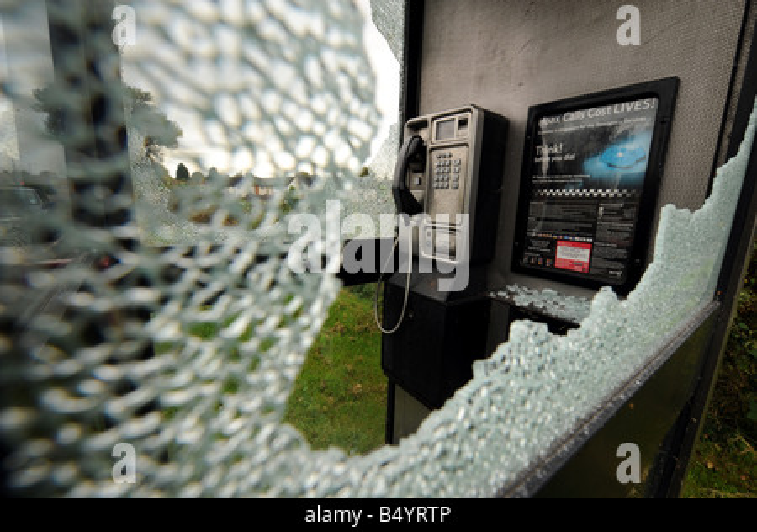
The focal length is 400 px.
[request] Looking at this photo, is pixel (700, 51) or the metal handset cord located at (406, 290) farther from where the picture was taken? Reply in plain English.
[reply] That's the metal handset cord located at (406, 290).
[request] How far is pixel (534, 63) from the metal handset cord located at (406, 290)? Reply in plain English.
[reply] It's about 60.1 cm.
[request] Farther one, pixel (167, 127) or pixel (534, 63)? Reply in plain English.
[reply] Pixel (534, 63), I'd say.
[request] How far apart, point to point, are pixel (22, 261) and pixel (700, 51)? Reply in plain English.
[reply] Approximately 97.4 cm.
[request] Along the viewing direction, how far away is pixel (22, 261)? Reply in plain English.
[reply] Roughly 26.0 cm.
